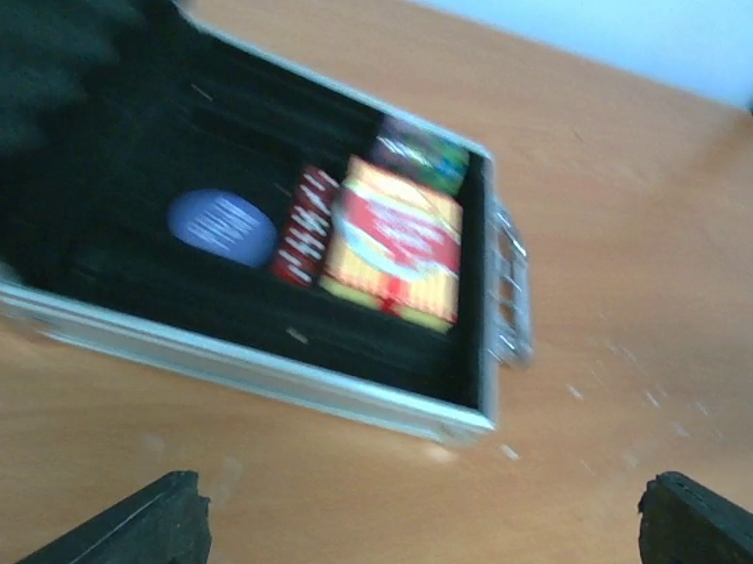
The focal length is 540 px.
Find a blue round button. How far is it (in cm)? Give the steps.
Location: (221, 228)
Edge pixels: (172, 205), (274, 243)
Size in the image = √((274 − 172)² + (243 − 205)²) = 109 px
Actual size ≈ 5.3 cm
Depth = focal length × actual size ÷ size in the image = 540 × 5.3 ÷ 109 = 26.3 cm
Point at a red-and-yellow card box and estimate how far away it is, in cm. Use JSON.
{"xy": [396, 241], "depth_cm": 28.1}
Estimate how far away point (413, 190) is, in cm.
31.4
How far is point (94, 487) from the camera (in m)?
0.196
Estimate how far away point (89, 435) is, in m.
0.204
